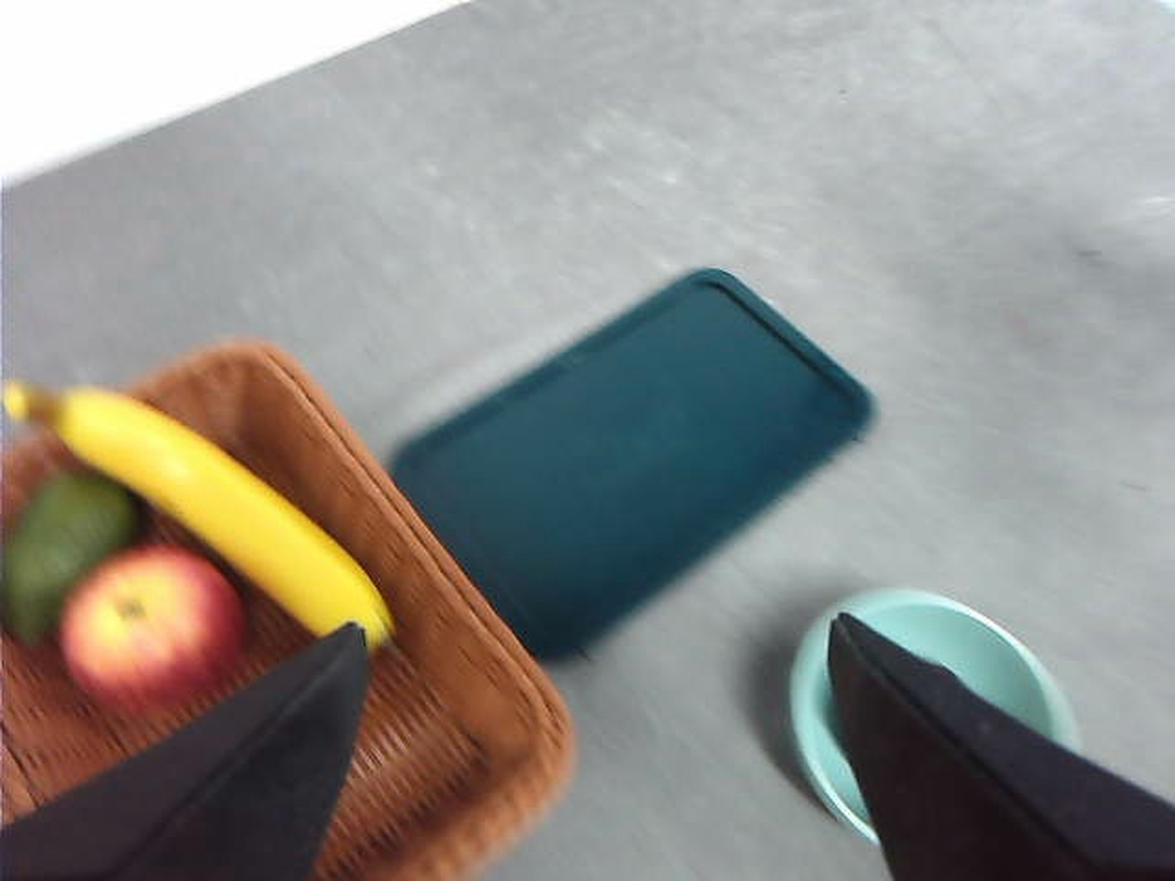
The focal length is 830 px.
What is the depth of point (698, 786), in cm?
39.9
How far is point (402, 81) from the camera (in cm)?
67.3
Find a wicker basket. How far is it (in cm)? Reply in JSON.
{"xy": [459, 735], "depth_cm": 39.5}
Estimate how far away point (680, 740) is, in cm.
41.0
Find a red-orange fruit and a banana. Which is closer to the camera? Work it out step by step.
Red-orange fruit: pixel (151, 623), depth ≈ 34.7 cm
Banana: pixel (221, 505), depth ≈ 39.8 cm
Depths: 34.7 < 39.8
Closer to the camera: red-orange fruit
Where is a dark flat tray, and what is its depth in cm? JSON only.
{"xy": [634, 448], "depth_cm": 49.5}
